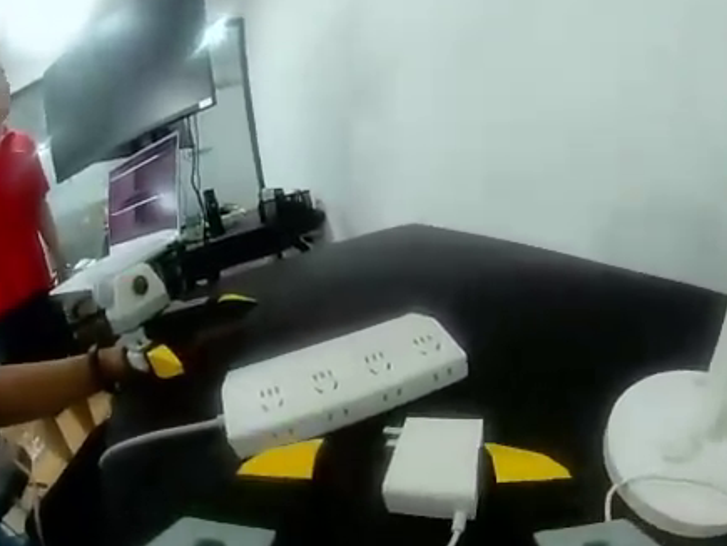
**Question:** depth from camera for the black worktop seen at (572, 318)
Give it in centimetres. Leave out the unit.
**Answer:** 33.2

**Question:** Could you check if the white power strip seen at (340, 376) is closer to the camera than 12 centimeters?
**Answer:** no

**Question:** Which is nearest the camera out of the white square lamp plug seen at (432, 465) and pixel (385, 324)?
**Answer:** white square lamp plug seen at (432, 465)

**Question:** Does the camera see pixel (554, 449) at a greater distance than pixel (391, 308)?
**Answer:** no

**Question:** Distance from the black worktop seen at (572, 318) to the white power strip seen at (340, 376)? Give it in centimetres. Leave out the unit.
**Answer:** 25.3

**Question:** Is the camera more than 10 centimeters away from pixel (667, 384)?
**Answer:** yes

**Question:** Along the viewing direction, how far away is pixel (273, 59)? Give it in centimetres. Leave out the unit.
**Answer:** 170.6

